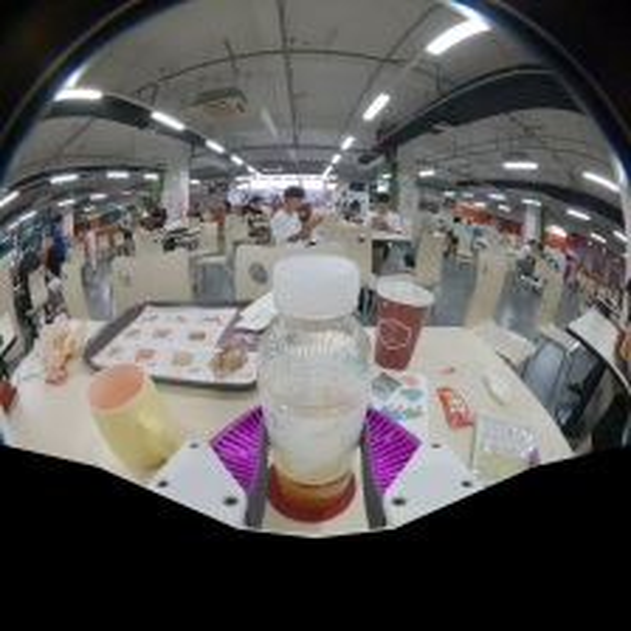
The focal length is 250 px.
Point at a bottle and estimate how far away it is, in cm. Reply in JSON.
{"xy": [314, 359], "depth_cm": 9.3}
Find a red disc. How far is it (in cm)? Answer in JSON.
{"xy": [274, 497], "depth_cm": 18.1}
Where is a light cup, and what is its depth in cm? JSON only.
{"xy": [128, 409], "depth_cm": 15.8}
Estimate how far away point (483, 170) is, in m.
4.883
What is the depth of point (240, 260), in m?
0.698
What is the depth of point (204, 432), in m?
0.248
